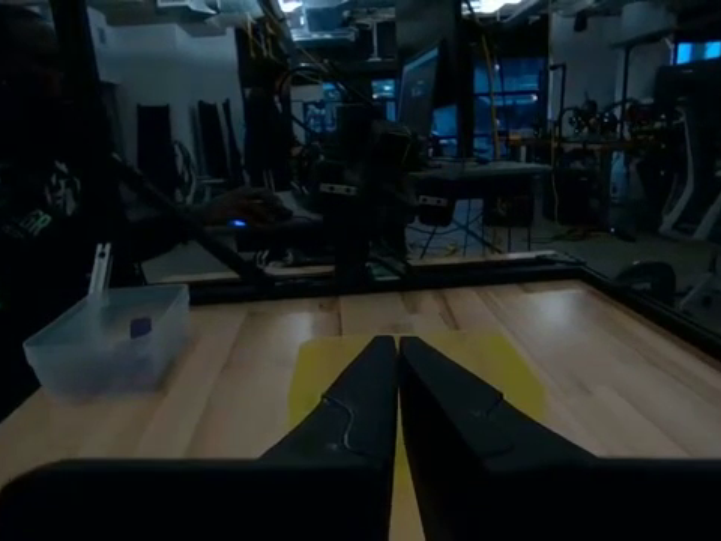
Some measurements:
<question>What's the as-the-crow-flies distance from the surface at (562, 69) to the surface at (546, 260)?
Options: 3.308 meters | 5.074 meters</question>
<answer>5.074 meters</answer>
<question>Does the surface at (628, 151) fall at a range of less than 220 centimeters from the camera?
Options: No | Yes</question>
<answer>No</answer>
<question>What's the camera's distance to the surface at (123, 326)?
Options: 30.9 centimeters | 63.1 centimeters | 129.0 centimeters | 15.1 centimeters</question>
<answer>63.1 centimeters</answer>
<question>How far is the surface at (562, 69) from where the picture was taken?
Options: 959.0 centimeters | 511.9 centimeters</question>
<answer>511.9 centimeters</answer>
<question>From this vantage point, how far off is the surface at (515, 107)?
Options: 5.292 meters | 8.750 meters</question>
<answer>5.292 meters</answer>
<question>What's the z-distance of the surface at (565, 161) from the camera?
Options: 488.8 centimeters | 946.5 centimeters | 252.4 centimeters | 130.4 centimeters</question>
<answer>488.8 centimeters</answer>
